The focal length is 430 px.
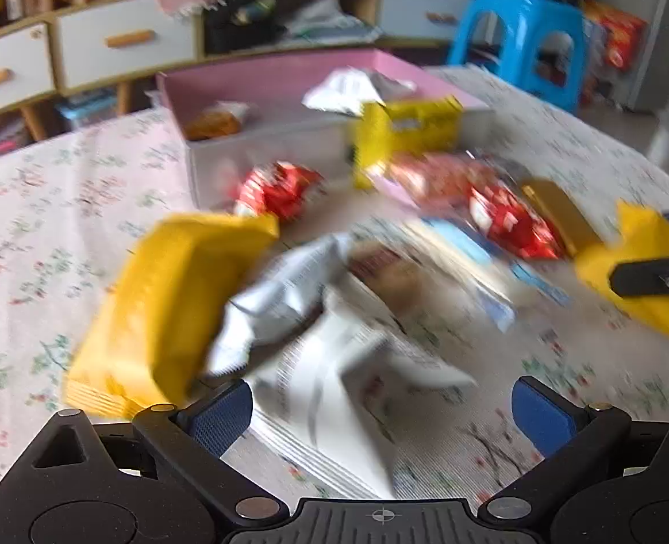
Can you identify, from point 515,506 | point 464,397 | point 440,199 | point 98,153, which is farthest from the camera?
point 98,153

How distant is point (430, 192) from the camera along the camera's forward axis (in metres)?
0.255

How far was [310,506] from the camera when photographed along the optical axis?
61 millimetres

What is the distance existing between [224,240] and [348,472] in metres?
0.115

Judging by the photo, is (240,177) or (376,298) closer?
(376,298)

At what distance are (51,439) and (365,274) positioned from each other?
0.511ft

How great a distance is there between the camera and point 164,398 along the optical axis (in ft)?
0.490

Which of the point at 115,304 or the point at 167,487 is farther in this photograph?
the point at 115,304

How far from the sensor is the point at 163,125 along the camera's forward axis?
0.381 m

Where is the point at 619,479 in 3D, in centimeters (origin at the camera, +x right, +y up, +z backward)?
(4.8, -3.6, -5.5)

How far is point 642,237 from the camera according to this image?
195 mm

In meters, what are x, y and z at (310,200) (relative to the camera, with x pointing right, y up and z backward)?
(-0.017, 0.048, -0.284)

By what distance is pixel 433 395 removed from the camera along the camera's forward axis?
17.7 centimetres

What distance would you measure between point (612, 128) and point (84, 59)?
1.936m

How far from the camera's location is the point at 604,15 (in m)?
1.349

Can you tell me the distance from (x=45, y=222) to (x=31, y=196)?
2.14 inches

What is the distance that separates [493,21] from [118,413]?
5.319ft

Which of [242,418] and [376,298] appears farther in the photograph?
[376,298]

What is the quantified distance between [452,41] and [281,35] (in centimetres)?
60.7

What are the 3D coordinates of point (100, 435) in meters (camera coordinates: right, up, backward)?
(-0.056, -0.037, -0.084)

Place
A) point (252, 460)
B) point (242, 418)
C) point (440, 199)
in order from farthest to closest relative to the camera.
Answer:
point (440, 199), point (252, 460), point (242, 418)

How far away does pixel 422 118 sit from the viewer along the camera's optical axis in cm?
27.1

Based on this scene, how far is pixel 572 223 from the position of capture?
266 millimetres
